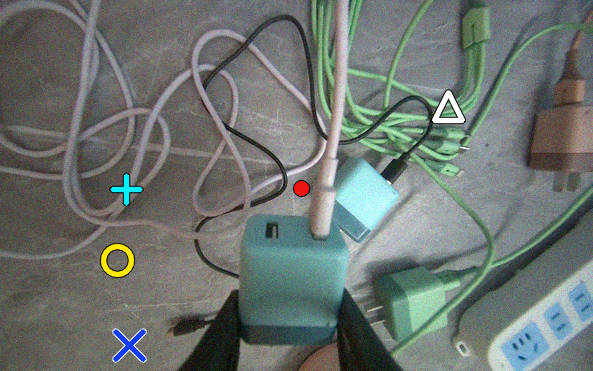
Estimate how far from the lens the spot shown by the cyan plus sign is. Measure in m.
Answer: 0.151
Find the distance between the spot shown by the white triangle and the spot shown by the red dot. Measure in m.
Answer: 0.125
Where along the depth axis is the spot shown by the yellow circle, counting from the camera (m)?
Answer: 0.163
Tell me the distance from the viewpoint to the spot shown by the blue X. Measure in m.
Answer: 0.174
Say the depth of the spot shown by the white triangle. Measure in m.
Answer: 0.157
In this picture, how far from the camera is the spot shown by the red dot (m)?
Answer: 0.165
